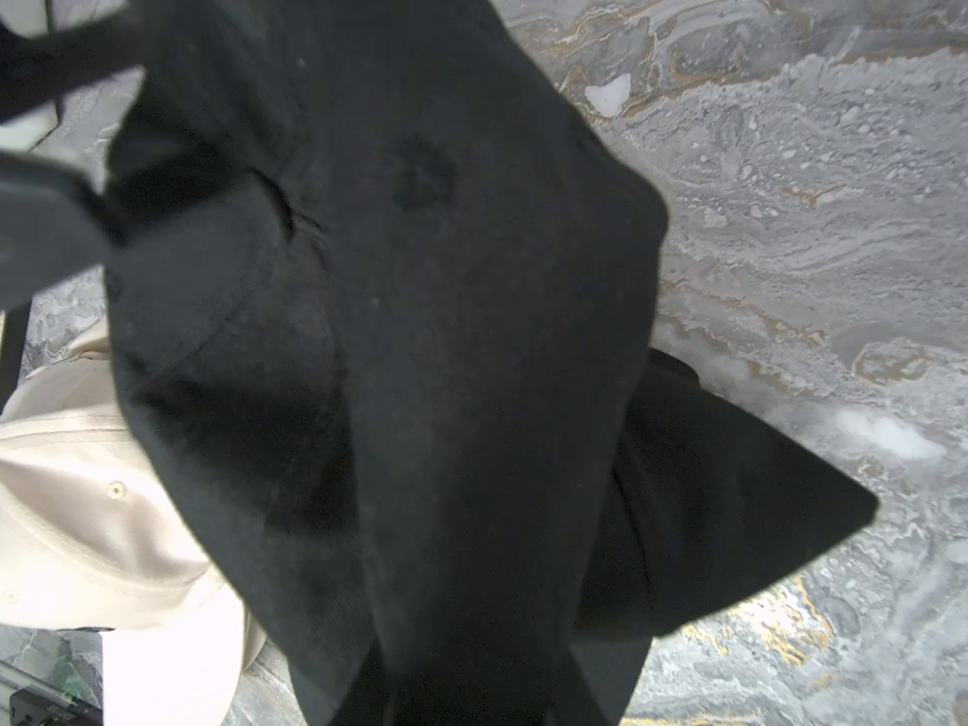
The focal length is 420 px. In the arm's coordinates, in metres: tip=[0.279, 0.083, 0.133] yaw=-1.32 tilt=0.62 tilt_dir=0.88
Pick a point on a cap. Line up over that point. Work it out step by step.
Cap: pixel (65, 544)
Going straight down, the gripper lands at: (568, 474)
Gap right in the image ≈ -0.243 m
Gap up in the image ≈ -0.037 m
Image right, in the arm's axes = (cos(yaw), sin(yaw)) = (cos(-1.32), sin(-1.32)) = (0.248, -0.969)
Image up, in the arm's axes = (-sin(yaw), cos(yaw)) = (0.969, 0.248)
Move = gap right × image right + gap up × image up = -0.243 × (0.248, -0.969) + (-0.037) × (0.969, 0.248) = (-0.096, 0.226) m
Target = tip + move = (0.279, 0.083) + (-0.096, 0.226) = (0.183, 0.309) m
Distance to move = √((-0.096)² + 0.226²) = 0.246 m
Lined up before moving (within 0.02 m)? 0.246 ≥ 0.02, so no
